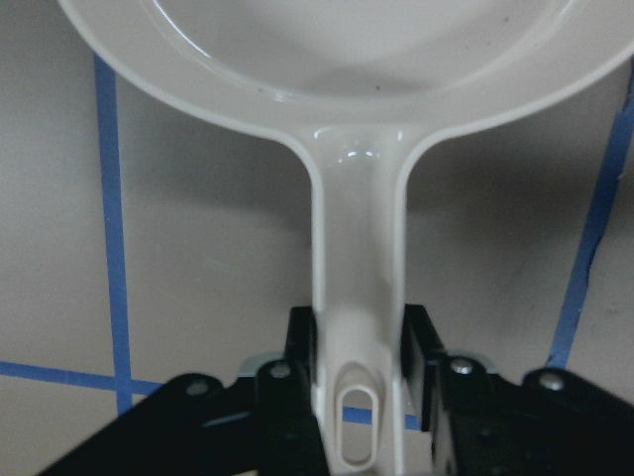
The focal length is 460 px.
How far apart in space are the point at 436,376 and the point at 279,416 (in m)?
0.042

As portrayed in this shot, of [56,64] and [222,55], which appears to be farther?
[56,64]

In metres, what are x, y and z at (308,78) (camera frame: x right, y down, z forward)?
(-0.007, -0.065, 0.191)

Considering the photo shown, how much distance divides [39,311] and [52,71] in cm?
12.7

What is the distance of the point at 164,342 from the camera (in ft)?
0.830

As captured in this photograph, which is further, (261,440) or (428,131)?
(428,131)

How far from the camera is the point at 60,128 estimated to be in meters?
0.224

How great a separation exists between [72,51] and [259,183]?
0.105 metres

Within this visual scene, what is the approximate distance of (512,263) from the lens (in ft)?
0.747

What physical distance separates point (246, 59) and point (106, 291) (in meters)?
0.144

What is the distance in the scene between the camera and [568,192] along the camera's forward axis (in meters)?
0.217

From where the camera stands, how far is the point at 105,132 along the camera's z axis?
0.732ft

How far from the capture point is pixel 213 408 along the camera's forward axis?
98 millimetres

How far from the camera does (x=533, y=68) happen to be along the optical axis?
16.7 cm

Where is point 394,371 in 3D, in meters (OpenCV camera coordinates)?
(0.024, 0.046, 0.160)

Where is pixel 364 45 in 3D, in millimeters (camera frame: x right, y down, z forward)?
(16, -78, 188)

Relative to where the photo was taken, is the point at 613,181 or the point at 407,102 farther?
the point at 613,181

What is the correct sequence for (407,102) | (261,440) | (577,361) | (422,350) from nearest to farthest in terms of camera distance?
(261,440)
(422,350)
(407,102)
(577,361)

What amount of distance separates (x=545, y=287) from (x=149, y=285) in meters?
0.203

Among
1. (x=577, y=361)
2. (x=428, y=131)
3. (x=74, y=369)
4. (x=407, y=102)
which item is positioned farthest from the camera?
(x=74, y=369)

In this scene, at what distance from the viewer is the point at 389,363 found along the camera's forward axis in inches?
6.33

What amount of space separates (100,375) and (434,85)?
233 mm

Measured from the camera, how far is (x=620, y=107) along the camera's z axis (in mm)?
205
